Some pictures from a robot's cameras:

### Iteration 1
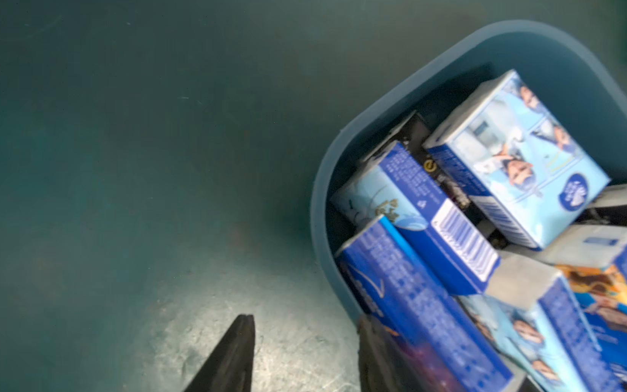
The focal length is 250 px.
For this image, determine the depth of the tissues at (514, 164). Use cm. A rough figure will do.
12

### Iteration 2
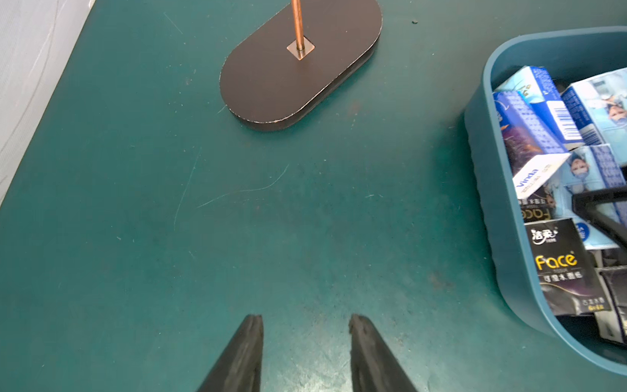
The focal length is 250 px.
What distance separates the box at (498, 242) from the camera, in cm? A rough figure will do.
22

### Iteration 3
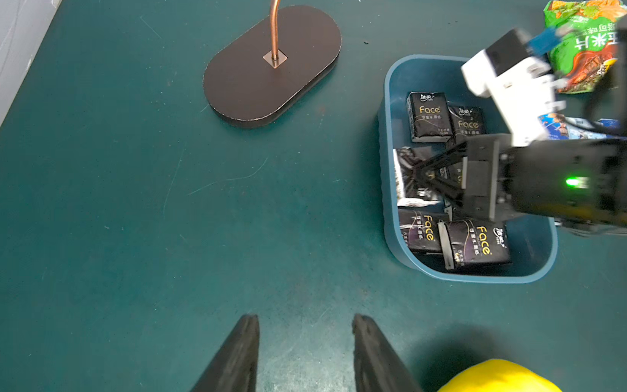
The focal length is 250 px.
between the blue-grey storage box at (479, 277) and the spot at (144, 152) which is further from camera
spot at (144, 152)
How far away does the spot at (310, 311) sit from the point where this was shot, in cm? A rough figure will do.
28
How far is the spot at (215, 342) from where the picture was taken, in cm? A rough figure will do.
26

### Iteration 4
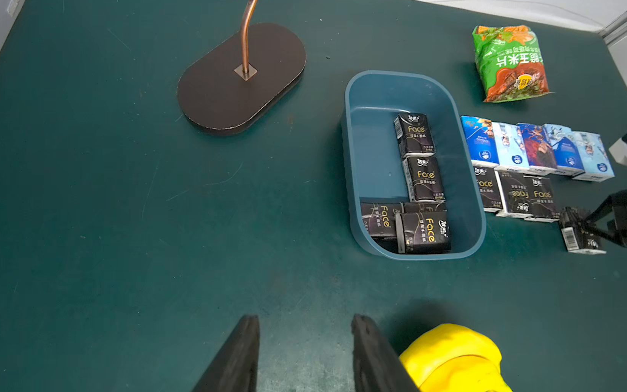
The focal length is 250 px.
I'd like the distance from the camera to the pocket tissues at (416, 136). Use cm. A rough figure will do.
38
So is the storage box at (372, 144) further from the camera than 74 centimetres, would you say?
no
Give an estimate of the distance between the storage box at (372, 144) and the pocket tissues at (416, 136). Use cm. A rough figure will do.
6
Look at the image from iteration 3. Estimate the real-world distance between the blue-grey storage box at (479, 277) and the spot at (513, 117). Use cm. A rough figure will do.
13

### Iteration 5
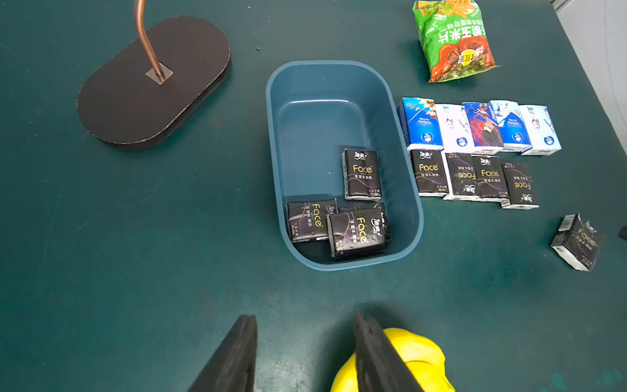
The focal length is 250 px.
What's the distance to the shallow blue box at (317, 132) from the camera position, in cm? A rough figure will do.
36
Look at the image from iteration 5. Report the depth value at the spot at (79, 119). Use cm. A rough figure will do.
31
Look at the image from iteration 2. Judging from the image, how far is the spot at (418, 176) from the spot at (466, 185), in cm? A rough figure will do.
5
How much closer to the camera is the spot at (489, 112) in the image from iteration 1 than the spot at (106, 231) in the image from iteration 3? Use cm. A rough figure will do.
16
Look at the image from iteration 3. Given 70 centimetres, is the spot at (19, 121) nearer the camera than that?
yes
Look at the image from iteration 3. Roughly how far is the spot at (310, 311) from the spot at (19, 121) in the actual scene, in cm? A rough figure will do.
43
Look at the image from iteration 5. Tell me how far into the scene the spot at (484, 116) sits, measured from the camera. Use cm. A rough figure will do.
39
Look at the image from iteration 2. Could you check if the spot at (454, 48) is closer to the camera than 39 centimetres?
yes
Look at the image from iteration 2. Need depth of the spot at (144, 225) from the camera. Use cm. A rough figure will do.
27
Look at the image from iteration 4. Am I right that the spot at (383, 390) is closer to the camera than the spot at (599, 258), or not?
yes
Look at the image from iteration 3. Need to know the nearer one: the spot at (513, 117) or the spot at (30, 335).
spot at (513, 117)
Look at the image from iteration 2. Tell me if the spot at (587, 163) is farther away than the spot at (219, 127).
no
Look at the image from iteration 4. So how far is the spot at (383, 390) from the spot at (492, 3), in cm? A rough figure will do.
72
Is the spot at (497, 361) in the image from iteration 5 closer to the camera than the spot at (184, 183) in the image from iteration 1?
no
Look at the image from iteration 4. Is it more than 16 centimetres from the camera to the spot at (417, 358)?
yes
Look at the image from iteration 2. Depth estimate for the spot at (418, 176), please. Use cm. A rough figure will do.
26
